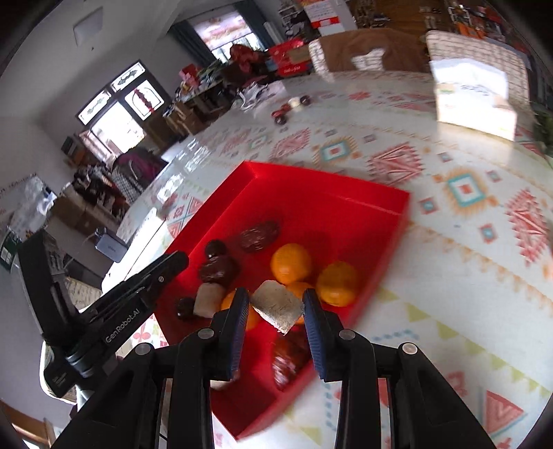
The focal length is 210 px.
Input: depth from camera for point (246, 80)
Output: 108.7 in
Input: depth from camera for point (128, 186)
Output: 36.1 in
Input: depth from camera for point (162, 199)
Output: 18.8 in
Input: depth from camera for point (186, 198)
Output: 15.9 in
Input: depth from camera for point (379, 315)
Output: 5.6 in
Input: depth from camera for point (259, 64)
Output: 102.6 in
